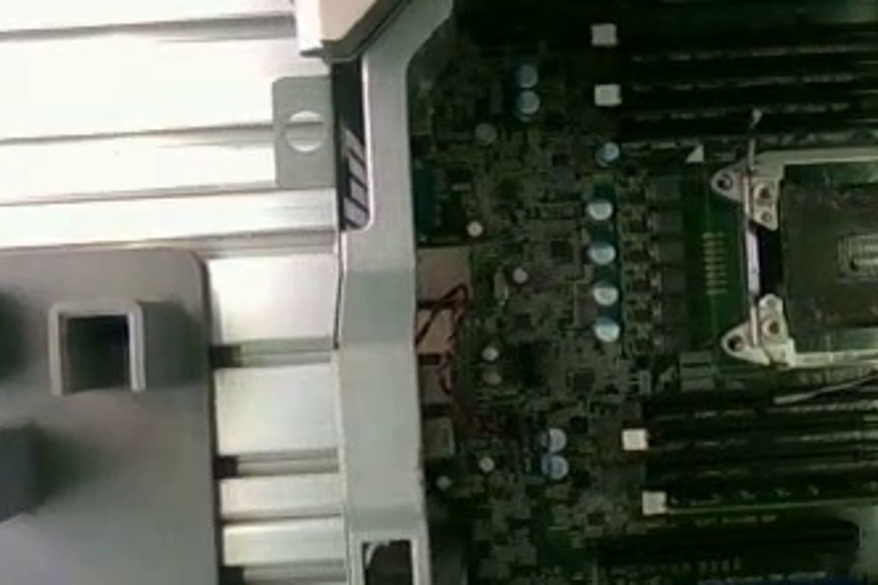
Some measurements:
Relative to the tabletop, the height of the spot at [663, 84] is 1.0 inches.
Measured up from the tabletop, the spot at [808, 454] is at 0.9 inches.
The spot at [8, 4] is 0.0 inches above the tabletop.
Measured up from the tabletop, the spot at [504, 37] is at 0.9 inches.
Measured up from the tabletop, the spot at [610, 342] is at 1.2 inches.
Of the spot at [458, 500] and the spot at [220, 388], the spot at [220, 388] is lower.
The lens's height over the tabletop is 15.1 inches.
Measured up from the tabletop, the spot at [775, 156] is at 0.9 inches.
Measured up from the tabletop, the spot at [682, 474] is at 1.1 inches.
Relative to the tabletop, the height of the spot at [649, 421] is 1.0 inches.
